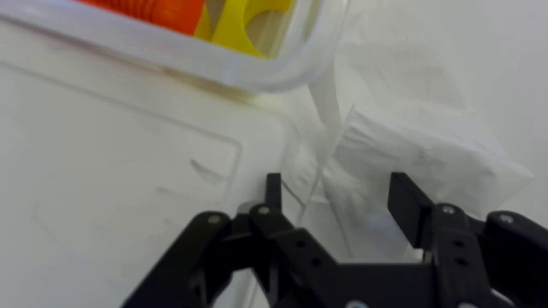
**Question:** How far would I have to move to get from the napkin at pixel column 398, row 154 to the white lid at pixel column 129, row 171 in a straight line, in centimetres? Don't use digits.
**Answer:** Fifteen centimetres

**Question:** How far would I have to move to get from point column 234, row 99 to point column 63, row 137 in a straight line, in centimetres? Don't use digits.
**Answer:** Ten centimetres

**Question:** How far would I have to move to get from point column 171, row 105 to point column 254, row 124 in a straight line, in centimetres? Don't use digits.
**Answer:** Five centimetres

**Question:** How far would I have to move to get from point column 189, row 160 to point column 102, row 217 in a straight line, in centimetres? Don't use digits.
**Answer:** Six centimetres

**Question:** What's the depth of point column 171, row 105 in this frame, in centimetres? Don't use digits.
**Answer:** Nineteen centimetres

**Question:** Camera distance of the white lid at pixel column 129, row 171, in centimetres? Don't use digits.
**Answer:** Eighteen centimetres

